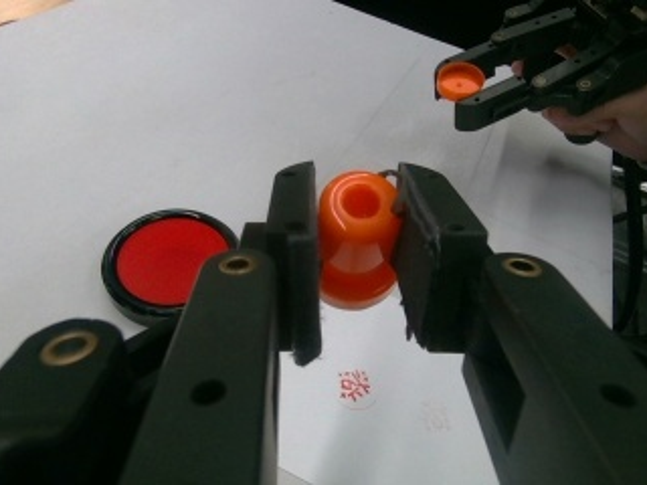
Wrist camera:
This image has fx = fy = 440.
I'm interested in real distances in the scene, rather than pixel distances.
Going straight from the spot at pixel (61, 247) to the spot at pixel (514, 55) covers two hundred eighty-six millimetres.
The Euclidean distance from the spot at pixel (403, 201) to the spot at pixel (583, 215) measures two hundred eighty-eight millimetres.
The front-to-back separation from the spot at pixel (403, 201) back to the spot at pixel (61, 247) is one hundred thirty-two millimetres.
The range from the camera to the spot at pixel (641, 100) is two hundred fifty-six millimetres.
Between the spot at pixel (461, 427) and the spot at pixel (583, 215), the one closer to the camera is the spot at pixel (461, 427).
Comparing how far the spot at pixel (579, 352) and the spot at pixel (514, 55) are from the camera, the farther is the spot at pixel (514, 55).
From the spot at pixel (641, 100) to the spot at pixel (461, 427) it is two hundred seventeen millimetres.
